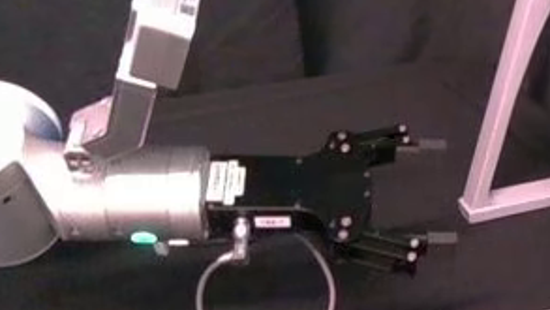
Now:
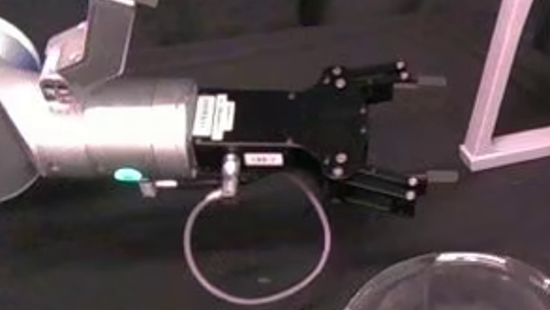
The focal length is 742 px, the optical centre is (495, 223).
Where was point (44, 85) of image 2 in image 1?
[68, 157]
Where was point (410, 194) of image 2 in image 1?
[411, 255]
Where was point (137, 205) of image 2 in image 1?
[149, 261]
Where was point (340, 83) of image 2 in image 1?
[345, 148]
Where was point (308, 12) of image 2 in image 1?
[312, 62]
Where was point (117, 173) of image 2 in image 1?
[133, 236]
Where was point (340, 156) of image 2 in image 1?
[345, 220]
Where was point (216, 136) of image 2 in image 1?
[228, 201]
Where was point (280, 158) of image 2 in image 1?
[288, 221]
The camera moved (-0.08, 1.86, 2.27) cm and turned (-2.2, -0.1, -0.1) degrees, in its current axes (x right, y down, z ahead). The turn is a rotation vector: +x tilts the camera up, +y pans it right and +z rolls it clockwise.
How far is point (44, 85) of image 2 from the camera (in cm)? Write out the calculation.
Same point in image 1: (68, 157)
Lens distortion: too large to triangulate
Depth ≈ 36.5 cm
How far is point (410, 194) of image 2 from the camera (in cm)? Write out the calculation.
Same point in image 1: (411, 255)
Lens distortion: small
With the camera's turn undone = (411, 255) rotated by (2.2, 0.1, 0.1) degrees = (412, 226)
Parallax in y = 226 − 194 = 32 px
Pixels from centre = 226 − 223 = 3 px
Depth = (focal length × move down − pixels from centre × move ahead) ÷ parallax = (742 × 1.86 − 3 × 2.27) ÷ 32 = (1380.12 − 6.81) ÷ 32 = 1373.31 ÷ 32 = 42.9 cm
